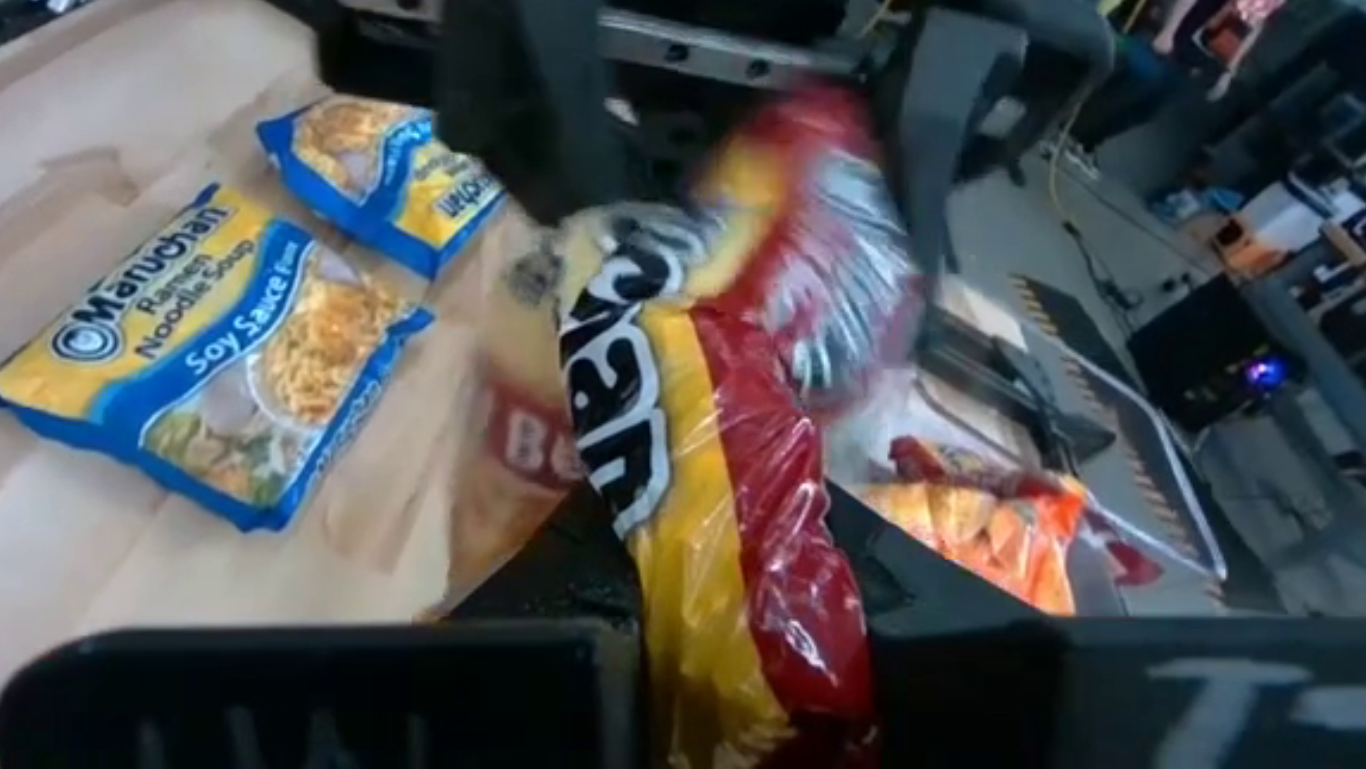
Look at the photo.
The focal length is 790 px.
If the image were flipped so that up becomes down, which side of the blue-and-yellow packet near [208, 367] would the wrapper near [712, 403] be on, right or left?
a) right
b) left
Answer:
a) right
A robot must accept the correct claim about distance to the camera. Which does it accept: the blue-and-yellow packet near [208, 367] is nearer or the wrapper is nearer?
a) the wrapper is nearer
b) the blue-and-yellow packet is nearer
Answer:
a) the wrapper is nearer
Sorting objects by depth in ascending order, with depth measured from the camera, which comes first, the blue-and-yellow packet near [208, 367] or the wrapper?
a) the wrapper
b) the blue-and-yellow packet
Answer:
a) the wrapper
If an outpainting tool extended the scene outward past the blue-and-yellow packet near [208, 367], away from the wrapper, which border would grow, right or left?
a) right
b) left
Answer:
b) left
